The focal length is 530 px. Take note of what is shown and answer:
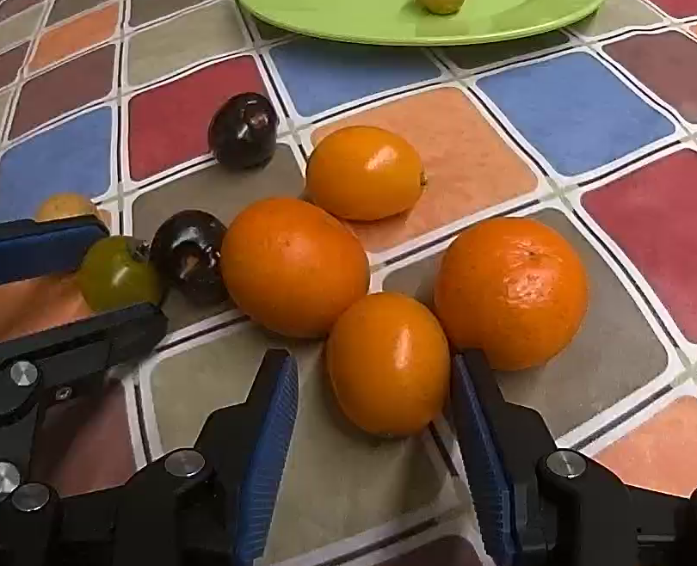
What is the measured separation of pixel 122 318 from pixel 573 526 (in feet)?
0.391

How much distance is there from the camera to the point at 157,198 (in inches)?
7.72

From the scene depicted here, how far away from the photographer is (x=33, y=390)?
10.6 centimetres

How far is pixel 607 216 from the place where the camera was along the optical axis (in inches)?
6.53

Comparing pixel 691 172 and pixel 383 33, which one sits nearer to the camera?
pixel 691 172

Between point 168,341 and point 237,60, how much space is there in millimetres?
156

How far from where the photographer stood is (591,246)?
0.160 meters

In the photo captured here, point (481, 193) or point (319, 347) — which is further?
point (481, 193)

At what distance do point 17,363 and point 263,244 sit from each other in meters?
0.070

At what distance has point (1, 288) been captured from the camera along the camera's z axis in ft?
0.588

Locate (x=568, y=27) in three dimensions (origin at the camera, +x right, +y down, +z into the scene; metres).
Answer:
(0.114, -0.131, 0.236)

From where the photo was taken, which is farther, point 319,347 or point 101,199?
point 101,199

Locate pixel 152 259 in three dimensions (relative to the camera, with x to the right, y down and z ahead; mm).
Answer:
(-59, -6, 152)

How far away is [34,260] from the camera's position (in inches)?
5.71

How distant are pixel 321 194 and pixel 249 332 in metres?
0.048

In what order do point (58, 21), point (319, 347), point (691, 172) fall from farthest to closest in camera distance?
point (58, 21) → point (691, 172) → point (319, 347)

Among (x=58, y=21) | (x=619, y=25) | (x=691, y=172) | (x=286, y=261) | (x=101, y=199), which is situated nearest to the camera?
(x=286, y=261)

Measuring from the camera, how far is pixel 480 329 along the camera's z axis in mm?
123

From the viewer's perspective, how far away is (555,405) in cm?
13.3

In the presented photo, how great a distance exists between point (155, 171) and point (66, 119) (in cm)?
8.5

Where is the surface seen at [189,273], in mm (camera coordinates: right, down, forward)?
(-46, -2, 148)

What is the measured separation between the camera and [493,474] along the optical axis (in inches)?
3.24

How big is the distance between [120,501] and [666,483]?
0.127m
